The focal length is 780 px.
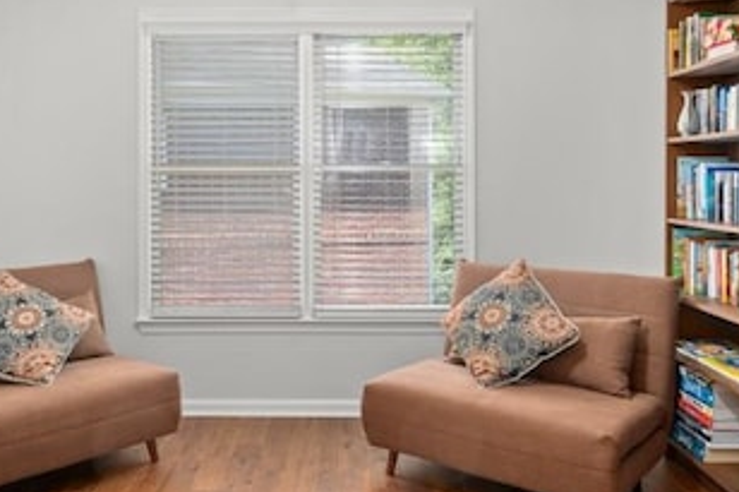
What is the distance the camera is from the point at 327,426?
4.08 meters

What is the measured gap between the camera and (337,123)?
4.11 m

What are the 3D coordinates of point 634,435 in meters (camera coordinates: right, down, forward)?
(0.96, 0.68, 2.95)

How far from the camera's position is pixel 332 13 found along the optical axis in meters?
4.00

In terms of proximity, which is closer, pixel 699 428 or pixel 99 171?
pixel 699 428

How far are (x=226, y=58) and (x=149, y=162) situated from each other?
26.8 inches

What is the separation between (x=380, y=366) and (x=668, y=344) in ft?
4.93

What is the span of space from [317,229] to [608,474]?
6.44 feet

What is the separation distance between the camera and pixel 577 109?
4.10 m

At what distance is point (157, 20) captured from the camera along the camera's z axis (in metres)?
3.99

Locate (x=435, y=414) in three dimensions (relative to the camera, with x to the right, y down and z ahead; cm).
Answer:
(26, 66, 318)

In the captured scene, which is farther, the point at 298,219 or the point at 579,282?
the point at 298,219

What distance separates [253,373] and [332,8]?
1.97m

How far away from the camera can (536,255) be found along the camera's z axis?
13.7ft

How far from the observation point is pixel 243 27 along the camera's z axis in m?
4.01

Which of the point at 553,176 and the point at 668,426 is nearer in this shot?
the point at 668,426

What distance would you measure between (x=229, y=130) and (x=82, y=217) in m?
0.89

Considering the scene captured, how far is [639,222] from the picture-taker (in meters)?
4.16

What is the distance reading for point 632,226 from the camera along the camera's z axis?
416cm

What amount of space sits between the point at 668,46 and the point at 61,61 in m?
3.05

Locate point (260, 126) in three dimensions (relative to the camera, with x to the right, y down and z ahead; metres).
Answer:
(-0.58, -0.64, 4.10)
